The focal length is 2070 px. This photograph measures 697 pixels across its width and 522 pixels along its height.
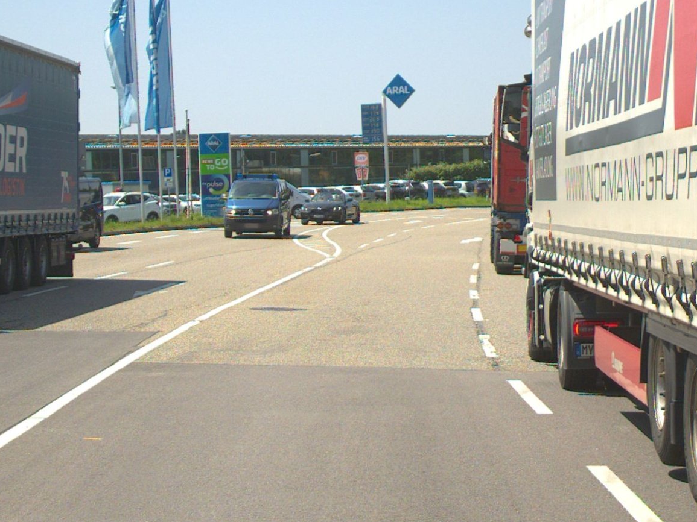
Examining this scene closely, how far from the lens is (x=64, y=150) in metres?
35.2

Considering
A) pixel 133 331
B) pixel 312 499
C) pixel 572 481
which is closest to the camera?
pixel 312 499

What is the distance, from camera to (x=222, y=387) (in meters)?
17.2

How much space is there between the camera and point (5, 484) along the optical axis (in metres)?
11.3

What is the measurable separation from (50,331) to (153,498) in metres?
13.0

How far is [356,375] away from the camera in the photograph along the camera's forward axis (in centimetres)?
1870

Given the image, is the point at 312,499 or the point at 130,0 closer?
the point at 312,499

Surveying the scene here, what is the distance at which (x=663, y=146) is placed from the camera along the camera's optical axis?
36.0 feet

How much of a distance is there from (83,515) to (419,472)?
2253 millimetres

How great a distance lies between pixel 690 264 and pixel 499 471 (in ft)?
7.28

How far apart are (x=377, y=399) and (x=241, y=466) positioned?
423 centimetres

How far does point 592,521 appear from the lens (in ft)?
32.9

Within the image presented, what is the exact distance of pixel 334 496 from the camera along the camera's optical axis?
10.8 metres

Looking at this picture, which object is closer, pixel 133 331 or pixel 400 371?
pixel 400 371

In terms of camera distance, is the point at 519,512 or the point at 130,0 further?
the point at 130,0

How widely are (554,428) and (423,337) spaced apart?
374 inches

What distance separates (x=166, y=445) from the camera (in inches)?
518

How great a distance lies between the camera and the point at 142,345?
2156cm

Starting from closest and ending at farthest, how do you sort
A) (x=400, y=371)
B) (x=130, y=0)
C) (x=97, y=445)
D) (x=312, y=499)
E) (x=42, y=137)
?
1. (x=312, y=499)
2. (x=97, y=445)
3. (x=400, y=371)
4. (x=42, y=137)
5. (x=130, y=0)

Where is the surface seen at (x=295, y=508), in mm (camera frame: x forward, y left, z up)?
(10524, 265, -1248)

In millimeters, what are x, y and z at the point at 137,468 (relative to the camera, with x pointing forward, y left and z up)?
(11915, 1216, -1183)

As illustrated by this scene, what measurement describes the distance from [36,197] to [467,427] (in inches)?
786

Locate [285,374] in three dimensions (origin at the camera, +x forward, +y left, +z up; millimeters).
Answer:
(18597, 563, -1013)
